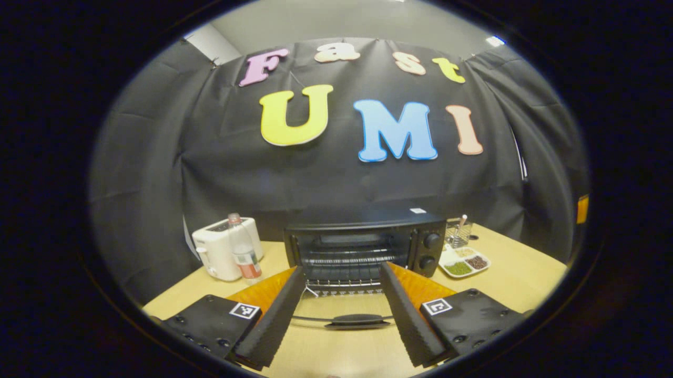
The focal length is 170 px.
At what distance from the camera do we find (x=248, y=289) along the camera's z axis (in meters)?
0.09

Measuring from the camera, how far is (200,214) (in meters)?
0.68

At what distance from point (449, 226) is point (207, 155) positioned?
1.15 m

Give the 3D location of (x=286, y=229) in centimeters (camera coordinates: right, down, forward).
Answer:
(-10.8, 9.0, 33.9)

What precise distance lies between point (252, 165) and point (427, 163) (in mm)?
768

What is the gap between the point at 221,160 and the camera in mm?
656

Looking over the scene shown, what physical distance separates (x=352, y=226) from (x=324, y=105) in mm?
607

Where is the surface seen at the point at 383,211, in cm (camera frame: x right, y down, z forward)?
(12.1, 5.6, 42.5)

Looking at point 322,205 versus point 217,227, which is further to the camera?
point 322,205

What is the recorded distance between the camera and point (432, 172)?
2.134 ft

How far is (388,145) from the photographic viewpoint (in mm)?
657

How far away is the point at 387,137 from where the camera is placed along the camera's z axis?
0.65 m

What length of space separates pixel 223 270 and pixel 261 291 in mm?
430

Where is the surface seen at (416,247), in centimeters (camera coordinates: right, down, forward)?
(17.3, 13.6, 32.0)

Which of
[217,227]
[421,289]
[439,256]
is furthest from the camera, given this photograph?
[217,227]

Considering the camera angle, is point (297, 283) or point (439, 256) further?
point (439, 256)

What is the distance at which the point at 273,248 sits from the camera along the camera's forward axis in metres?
0.63

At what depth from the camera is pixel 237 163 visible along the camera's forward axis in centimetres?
66.0

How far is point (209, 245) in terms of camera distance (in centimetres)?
33.6

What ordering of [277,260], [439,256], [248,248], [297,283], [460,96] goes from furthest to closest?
[460,96] → [277,260] → [248,248] → [439,256] → [297,283]

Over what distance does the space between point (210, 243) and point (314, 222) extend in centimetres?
30.0

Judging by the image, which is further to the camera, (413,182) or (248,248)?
(413,182)

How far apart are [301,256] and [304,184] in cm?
37.8
